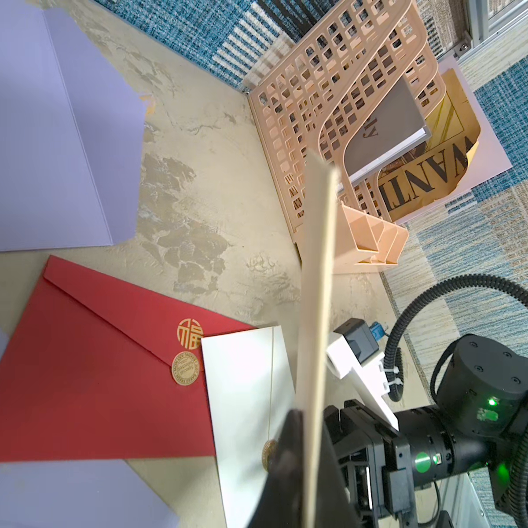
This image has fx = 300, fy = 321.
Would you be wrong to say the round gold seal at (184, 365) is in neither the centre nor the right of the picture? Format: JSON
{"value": "no"}

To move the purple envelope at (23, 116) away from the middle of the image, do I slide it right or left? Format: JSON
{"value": "left"}

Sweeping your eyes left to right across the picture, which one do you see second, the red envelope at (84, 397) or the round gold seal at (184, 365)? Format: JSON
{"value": "the round gold seal"}

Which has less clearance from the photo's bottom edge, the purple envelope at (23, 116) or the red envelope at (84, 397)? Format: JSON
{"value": "the red envelope"}

